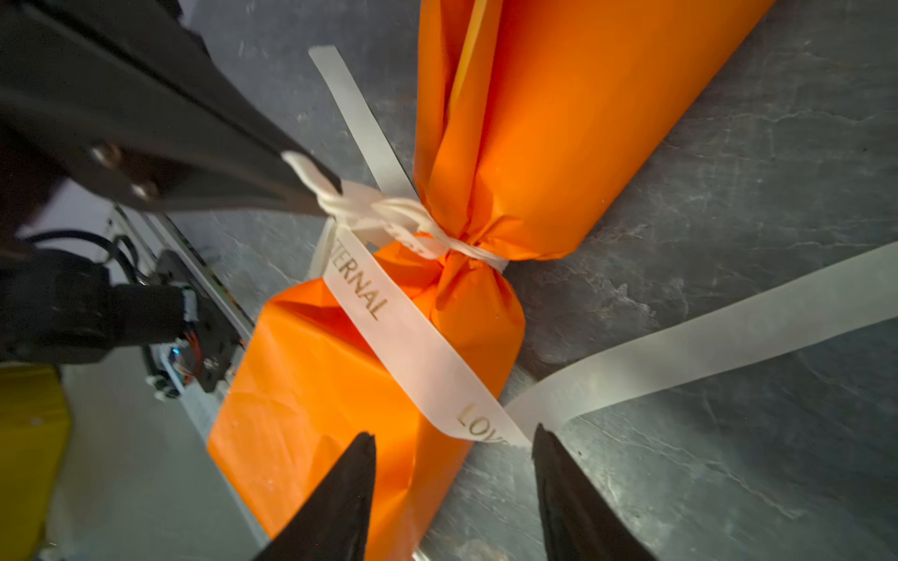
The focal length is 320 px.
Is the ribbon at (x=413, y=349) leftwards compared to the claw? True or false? true
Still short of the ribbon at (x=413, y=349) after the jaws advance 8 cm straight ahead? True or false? false
